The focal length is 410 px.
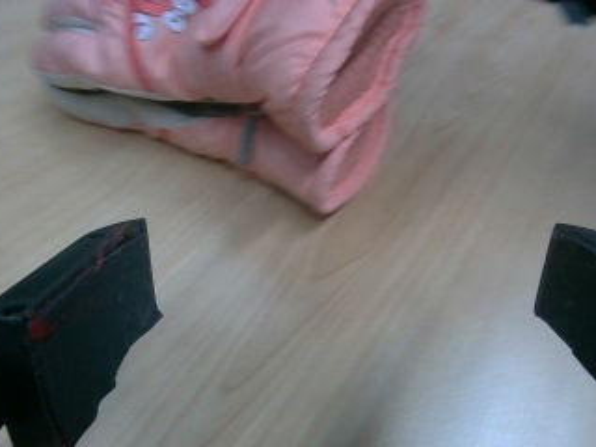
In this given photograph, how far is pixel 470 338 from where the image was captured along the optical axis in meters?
0.16

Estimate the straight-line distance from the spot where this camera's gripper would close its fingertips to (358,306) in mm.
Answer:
65

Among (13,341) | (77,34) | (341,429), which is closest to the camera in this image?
(13,341)

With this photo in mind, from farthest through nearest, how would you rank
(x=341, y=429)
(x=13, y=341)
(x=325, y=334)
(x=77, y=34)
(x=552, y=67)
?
(x=552, y=67) > (x=77, y=34) > (x=325, y=334) > (x=341, y=429) > (x=13, y=341)

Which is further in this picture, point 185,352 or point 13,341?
point 185,352

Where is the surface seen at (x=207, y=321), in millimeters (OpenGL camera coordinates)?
(-36, -40, -165)

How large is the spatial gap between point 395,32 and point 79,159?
0.570 ft

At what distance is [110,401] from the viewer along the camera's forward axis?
0.14m

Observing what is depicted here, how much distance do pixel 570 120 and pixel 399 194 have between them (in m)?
0.14

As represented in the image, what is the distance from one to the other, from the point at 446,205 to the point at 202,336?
0.444 feet

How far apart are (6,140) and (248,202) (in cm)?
14.3

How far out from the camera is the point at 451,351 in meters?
0.16

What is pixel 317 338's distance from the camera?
6.37 inches

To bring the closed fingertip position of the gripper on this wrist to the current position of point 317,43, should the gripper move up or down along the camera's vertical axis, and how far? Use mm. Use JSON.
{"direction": "up", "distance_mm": 76}

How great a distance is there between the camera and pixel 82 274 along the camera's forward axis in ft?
0.22

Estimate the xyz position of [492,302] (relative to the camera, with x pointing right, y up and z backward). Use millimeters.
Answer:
(85, -35, -174)

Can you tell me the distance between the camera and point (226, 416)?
0.468 ft

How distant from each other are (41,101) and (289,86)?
7.11 inches

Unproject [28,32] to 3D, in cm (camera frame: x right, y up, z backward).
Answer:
(-19.7, 14.0, -29.9)

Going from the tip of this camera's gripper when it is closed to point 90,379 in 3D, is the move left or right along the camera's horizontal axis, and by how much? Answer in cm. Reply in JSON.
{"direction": "left", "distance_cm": 4.8}

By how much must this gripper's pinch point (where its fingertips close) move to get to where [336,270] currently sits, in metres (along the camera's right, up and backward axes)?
(0.005, -0.014, -0.068)

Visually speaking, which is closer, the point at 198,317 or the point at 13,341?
the point at 13,341

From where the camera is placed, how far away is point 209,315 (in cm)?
16.6

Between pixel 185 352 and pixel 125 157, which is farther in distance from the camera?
pixel 125 157

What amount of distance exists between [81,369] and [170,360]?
92 mm

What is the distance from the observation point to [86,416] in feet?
0.23

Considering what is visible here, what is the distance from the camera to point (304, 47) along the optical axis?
6.03 inches
